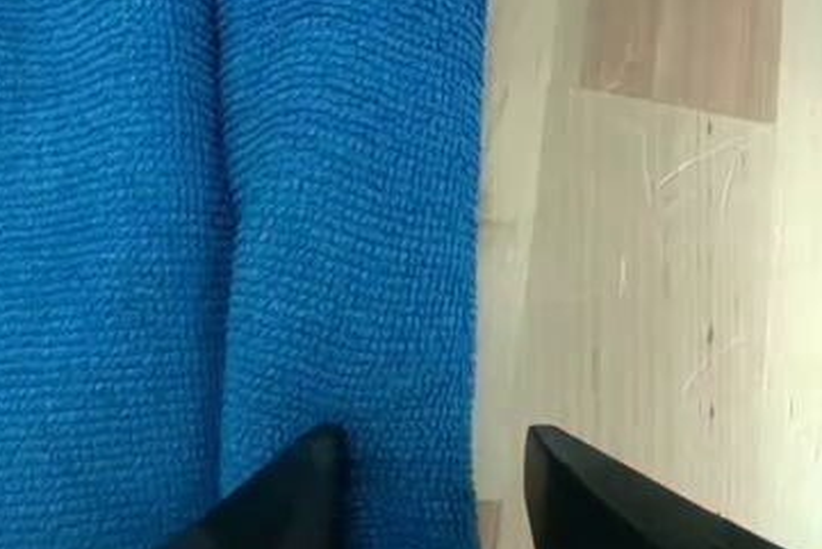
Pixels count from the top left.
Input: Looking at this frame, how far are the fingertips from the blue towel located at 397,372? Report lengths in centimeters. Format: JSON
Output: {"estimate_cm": 1.6}
